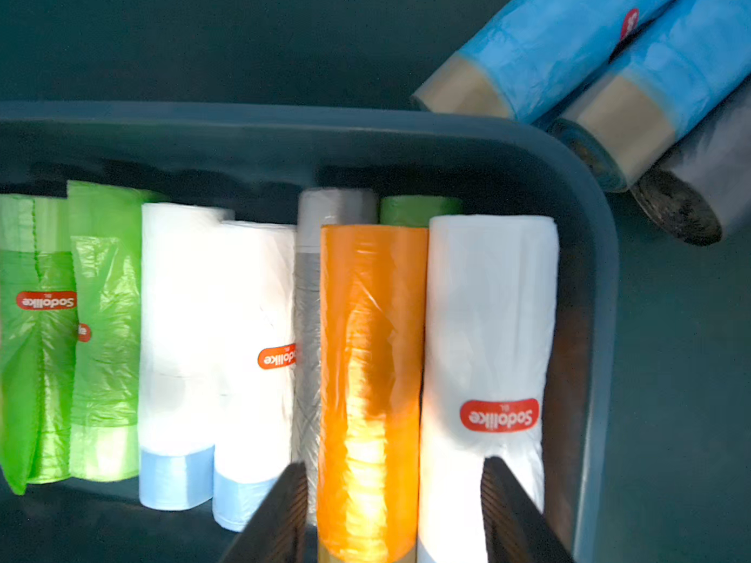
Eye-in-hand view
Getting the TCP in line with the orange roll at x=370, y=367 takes 0.8 cm left and 0.1 cm up.
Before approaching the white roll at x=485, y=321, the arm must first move 3.1 cm right and 2.2 cm up.
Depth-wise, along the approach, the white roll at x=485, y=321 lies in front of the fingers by 4.3 cm.
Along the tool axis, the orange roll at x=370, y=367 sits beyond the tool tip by 4.7 cm.
